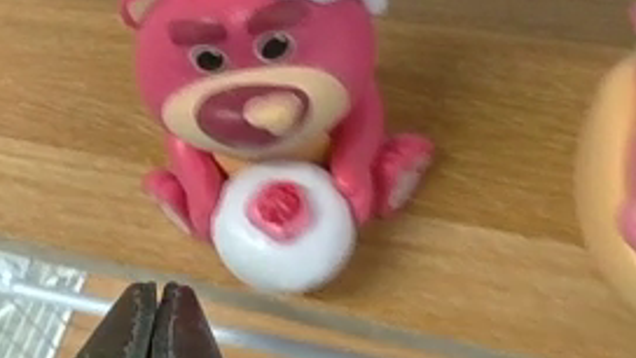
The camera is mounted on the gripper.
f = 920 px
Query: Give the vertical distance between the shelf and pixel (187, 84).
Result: 44 millimeters
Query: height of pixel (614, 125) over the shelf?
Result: 19 millimeters
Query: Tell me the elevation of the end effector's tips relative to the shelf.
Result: 17 millimeters
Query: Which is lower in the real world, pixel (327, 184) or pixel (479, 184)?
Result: pixel (479, 184)
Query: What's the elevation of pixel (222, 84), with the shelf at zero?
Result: 44 millimeters
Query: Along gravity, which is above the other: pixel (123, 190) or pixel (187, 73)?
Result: pixel (187, 73)
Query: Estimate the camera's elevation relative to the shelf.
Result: 149 millimeters
